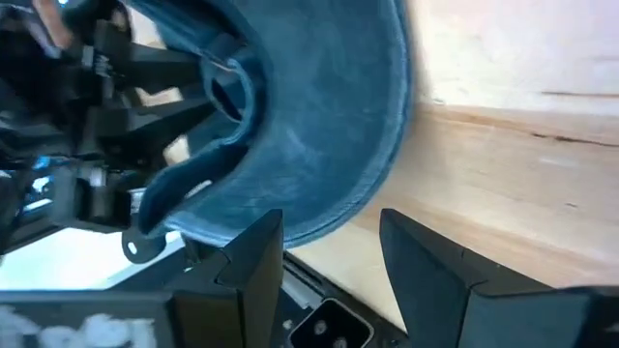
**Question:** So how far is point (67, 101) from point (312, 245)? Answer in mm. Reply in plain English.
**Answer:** Measured in 3D, the distance from point (67, 101) to point (312, 245) is 188 mm.

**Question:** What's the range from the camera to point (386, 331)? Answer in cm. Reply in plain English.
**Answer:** From the viewpoint of this photo, point (386, 331) is 18.9 cm away.

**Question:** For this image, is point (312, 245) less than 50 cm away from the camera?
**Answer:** yes

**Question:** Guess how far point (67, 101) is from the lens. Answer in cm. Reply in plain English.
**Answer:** The camera is separated from point (67, 101) by 20.2 cm.

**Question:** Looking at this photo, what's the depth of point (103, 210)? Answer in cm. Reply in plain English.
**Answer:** Point (103, 210) has a depth from the camera of 19.3 cm.

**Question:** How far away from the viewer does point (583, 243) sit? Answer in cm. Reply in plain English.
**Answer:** The camera sees point (583, 243) at a depth of 9.1 cm.

